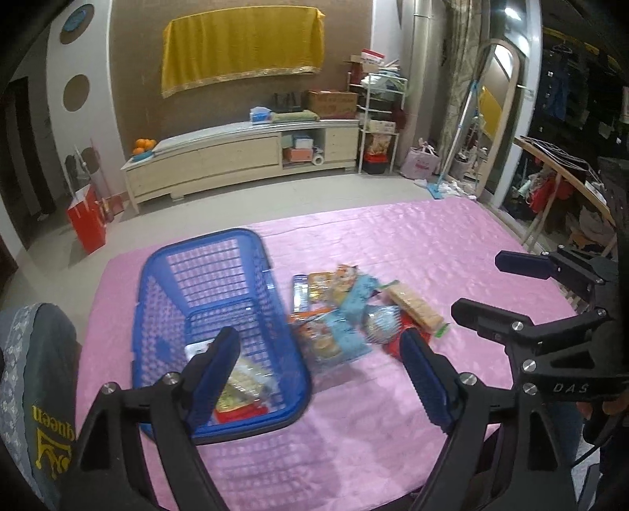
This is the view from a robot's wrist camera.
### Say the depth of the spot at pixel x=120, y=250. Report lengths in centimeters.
108.5 centimeters

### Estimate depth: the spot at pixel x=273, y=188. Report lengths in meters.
1.546 meters

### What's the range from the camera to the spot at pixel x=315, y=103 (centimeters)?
138.1 centimeters

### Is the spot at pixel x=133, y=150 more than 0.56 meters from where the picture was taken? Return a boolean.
True

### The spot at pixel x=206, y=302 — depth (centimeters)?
37.1 centimeters

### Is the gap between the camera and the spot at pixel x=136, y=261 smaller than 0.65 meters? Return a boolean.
True

